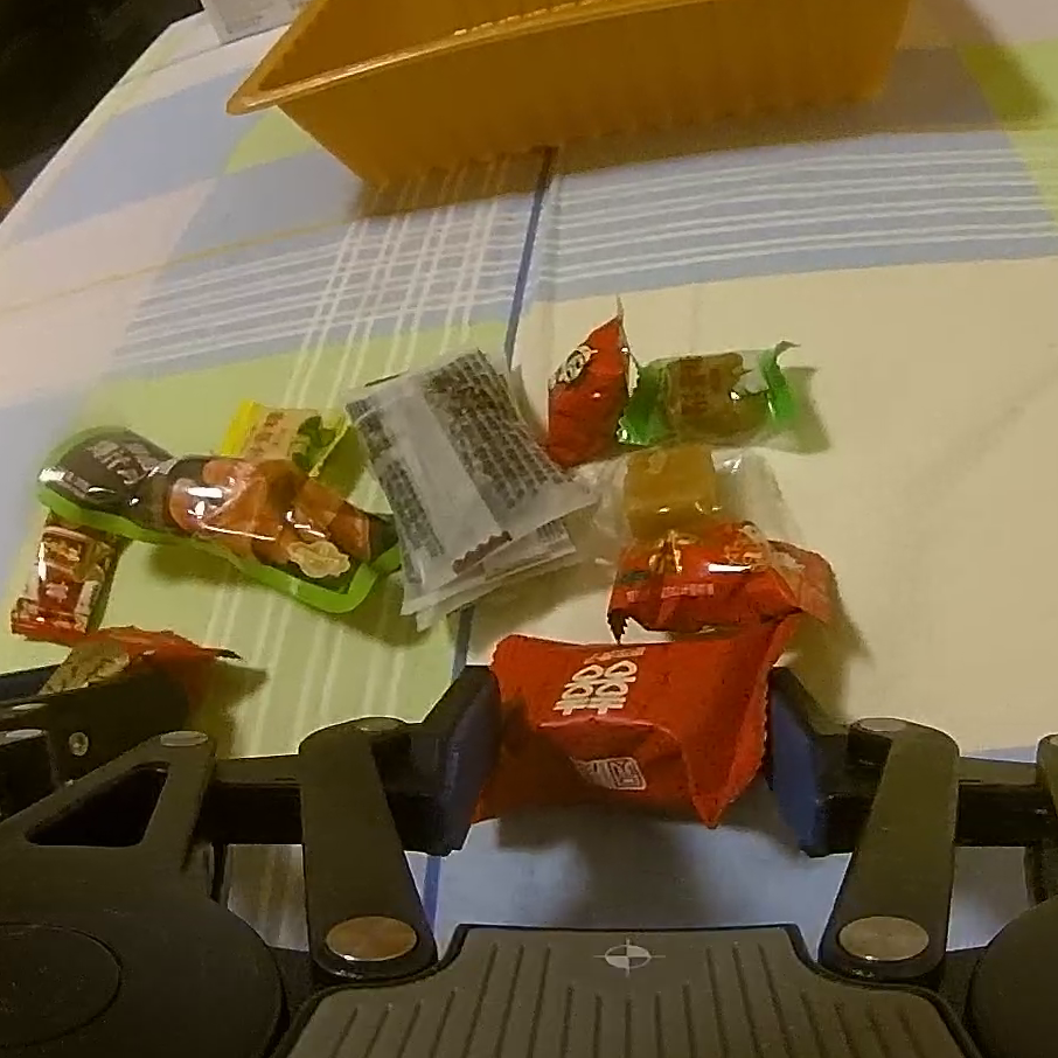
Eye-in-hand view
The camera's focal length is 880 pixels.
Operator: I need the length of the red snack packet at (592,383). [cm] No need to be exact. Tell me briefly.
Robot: I'd put the red snack packet at (592,383) at 3 cm.
